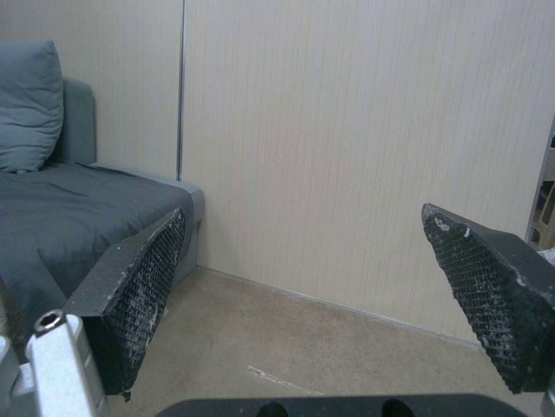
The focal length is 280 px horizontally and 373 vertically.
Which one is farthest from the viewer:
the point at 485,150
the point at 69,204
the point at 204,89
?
the point at 204,89

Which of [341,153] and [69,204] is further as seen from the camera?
[341,153]

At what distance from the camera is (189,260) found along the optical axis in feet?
3.926

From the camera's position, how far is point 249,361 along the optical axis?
32.78 inches

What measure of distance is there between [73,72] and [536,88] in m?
1.757

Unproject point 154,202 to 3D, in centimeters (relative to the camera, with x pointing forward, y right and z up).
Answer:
(91.7, -40.2, 1.8)

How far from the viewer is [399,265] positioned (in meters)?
1.059

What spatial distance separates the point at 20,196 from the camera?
2.568 ft

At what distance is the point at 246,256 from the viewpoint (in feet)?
3.968

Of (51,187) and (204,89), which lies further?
(204,89)

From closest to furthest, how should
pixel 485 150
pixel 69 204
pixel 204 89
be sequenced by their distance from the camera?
1. pixel 69 204
2. pixel 485 150
3. pixel 204 89

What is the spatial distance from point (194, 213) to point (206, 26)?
54.5cm

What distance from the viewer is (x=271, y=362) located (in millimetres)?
844

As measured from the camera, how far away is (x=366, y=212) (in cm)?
105.4

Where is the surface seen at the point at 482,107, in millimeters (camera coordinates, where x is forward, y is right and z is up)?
(906, 661, 250)

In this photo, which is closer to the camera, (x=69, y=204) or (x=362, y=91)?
(x=69, y=204)

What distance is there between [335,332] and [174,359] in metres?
0.541

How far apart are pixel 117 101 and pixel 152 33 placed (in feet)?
0.924

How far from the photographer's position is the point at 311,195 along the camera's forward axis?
1.094 m

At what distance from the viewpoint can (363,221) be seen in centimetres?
106.3

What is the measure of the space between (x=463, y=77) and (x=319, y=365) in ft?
2.706

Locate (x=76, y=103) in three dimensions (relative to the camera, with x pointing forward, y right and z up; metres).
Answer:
(1.182, -0.854, 0.337)

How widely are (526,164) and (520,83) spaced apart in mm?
190
